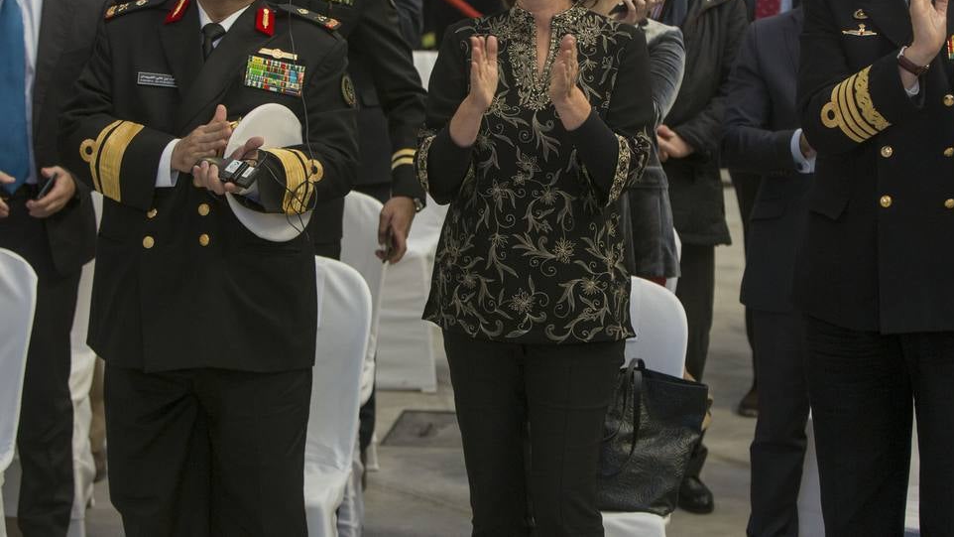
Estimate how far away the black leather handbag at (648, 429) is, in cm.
758.7
